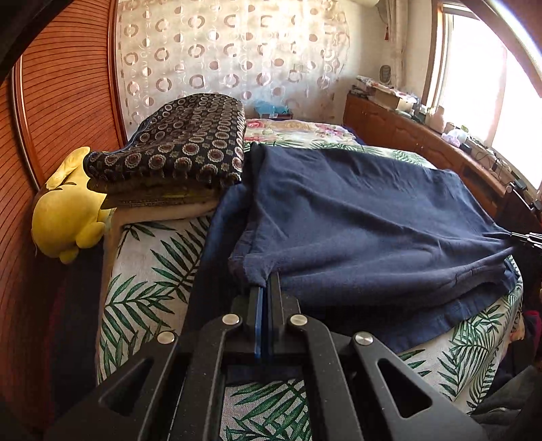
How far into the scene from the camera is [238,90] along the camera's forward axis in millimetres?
1595

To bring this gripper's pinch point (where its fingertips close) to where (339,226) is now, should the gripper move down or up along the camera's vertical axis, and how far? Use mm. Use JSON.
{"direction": "up", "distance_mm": 36}

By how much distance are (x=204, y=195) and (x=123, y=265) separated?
10.6 cm

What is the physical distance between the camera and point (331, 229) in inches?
7.32

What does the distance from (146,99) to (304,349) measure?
2127 mm

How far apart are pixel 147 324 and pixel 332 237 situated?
168mm

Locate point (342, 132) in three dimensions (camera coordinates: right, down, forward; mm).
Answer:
(541, -675, 1298)

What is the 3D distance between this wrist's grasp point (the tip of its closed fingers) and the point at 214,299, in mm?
41

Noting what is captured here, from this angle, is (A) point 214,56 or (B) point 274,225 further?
(A) point 214,56

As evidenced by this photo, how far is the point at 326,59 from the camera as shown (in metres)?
1.458

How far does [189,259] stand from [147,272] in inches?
1.63

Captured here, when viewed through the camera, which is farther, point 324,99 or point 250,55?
point 324,99

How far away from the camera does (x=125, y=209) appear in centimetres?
19.2

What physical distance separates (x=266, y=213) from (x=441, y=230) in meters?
0.239

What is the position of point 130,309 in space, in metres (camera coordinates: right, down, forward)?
(-0.110, 0.066, 0.134)

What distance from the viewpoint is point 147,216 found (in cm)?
19.5

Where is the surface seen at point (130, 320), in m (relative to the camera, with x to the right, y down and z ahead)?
(-0.106, 0.072, 0.127)

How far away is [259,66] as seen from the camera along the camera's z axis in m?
1.470

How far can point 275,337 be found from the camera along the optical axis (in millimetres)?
71

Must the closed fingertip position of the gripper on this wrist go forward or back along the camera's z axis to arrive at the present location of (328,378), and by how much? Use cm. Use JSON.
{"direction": "back", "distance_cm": 8.3}

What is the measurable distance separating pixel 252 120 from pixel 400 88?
156.5 centimetres

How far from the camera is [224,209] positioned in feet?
0.642

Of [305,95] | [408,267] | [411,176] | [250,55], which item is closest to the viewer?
[408,267]

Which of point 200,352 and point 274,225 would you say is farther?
point 274,225

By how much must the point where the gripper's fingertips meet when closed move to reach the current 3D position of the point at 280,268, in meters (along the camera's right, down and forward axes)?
(0.010, -0.008, 0.008)

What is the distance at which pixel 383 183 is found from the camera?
271mm

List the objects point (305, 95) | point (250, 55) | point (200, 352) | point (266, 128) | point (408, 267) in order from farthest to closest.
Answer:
point (305, 95) > point (250, 55) > point (266, 128) > point (408, 267) > point (200, 352)
